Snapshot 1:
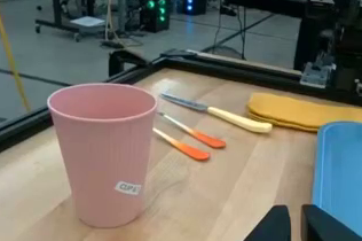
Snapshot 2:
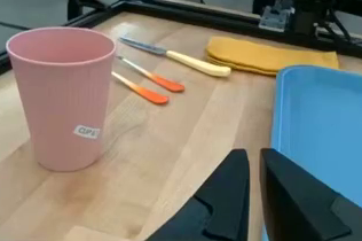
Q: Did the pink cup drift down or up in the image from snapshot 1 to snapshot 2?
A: Up.
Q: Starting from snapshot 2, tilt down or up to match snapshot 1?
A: Up.
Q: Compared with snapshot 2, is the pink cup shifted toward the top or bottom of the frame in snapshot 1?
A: Bottom.
